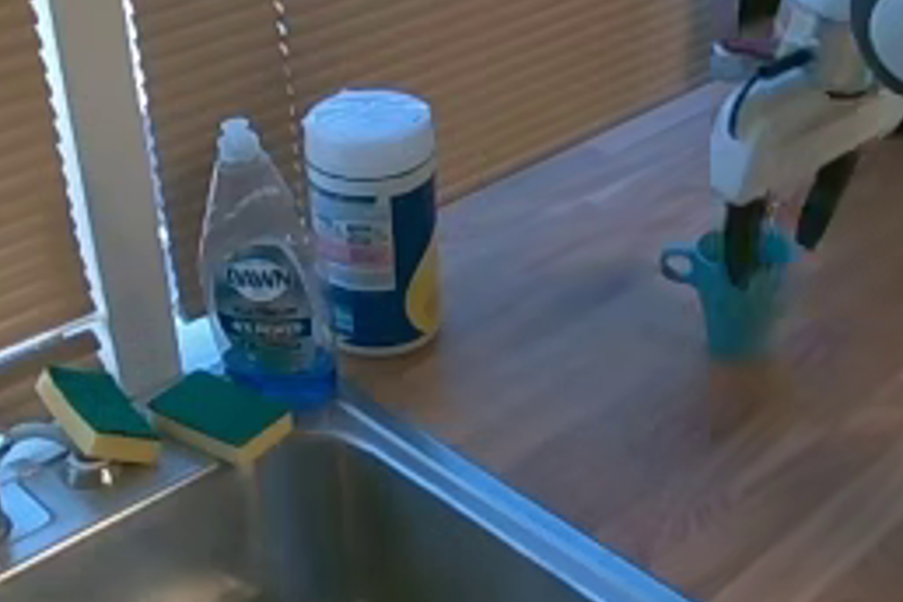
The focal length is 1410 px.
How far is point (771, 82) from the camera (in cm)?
90.5
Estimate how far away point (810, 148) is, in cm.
96.0
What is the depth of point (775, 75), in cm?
90.0
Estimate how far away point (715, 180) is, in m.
0.93
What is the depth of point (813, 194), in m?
1.06
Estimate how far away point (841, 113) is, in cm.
96.6
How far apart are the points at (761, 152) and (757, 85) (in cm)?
4.4
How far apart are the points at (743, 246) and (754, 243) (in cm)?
0.8
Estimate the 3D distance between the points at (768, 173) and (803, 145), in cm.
3.5
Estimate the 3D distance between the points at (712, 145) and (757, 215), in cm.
7.6
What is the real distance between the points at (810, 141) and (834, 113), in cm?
2.9
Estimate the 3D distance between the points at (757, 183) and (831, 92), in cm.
7.7
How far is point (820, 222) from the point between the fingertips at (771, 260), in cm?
4.8
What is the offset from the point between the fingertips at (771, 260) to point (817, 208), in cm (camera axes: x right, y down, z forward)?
3.5, -3.9, 0.3
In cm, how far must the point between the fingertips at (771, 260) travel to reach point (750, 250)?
6.6
